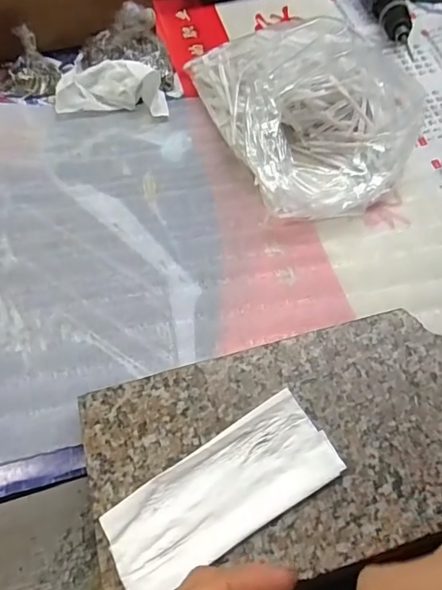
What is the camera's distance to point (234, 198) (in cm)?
39.6

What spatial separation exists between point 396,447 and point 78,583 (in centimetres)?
20.7

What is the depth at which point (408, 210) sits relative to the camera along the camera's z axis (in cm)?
39.2

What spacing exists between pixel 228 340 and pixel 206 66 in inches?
10.29

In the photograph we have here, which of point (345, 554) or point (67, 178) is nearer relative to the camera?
point (345, 554)

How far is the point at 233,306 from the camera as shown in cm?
34.8

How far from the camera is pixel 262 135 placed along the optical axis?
357mm

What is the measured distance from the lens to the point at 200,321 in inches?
13.54

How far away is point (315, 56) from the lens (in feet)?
1.22

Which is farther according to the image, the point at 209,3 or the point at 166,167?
the point at 209,3

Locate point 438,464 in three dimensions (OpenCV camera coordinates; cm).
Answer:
(12.8, 10.0, 27.1)

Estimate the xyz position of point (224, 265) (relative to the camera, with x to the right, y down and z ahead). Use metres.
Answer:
(0.003, -0.023, 0.364)

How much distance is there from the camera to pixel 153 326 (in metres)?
0.34

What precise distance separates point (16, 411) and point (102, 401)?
7.2 centimetres

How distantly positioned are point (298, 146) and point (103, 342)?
0.24 metres

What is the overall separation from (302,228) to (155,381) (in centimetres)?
17.8

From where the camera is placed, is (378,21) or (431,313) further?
(378,21)

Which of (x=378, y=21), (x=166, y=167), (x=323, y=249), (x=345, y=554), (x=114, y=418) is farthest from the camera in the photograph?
(x=378, y=21)

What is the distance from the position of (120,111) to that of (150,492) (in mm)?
335

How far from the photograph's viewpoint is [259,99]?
1.157 ft

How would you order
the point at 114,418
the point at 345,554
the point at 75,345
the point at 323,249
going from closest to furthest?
the point at 345,554 < the point at 114,418 < the point at 75,345 < the point at 323,249

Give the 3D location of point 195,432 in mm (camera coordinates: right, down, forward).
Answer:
(-16, 84, 281)

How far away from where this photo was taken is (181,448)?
27.6 centimetres
